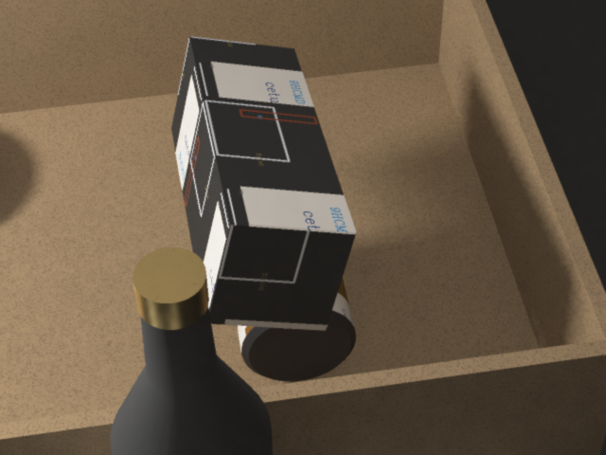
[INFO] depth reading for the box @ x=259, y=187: 74 centimetres
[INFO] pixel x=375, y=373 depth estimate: 72 centimetres
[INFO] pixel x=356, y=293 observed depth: 91 centimetres
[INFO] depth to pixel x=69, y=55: 100 centimetres
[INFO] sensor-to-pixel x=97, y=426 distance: 70 centimetres
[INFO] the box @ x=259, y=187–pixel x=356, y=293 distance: 19 centimetres
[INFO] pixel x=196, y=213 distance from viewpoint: 79 centimetres
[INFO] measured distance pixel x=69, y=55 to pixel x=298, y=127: 28 centimetres
